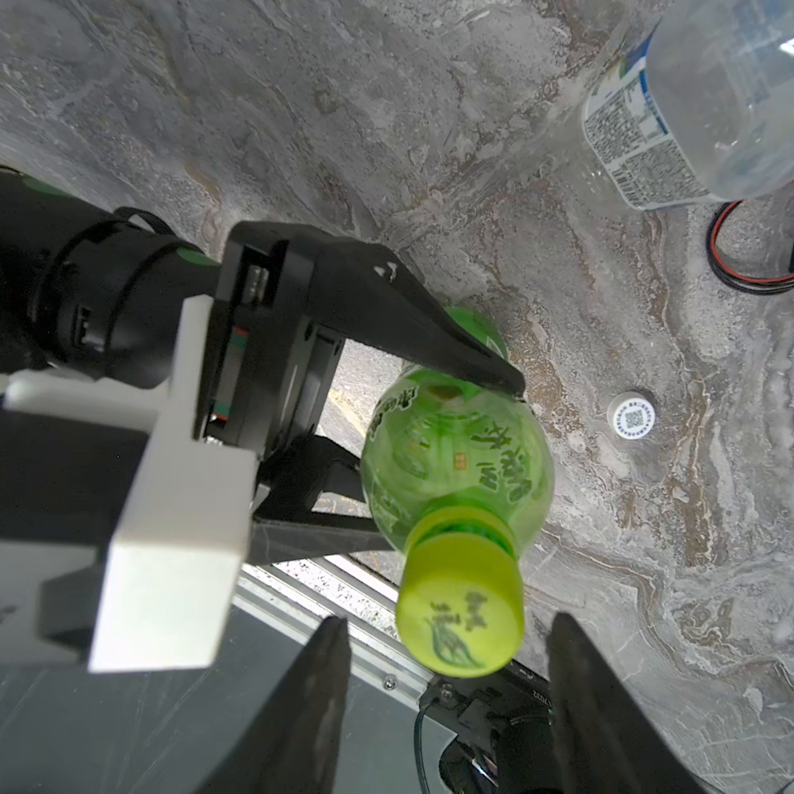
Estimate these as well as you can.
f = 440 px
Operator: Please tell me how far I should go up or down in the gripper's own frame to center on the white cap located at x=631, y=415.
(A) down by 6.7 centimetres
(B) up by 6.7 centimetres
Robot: (A) down by 6.7 centimetres
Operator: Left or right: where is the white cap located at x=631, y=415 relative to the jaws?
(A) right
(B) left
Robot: (A) right
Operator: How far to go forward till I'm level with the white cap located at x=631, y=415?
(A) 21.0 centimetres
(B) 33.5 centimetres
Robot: (A) 21.0 centimetres
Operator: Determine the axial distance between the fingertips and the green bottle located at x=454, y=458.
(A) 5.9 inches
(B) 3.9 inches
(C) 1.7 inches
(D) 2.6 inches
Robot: (C) 1.7 inches
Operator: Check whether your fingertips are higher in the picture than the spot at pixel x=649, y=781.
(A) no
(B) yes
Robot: (B) yes
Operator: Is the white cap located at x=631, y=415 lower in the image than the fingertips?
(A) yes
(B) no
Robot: (B) no
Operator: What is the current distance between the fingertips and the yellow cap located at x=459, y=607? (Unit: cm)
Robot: 0.7 centimetres.
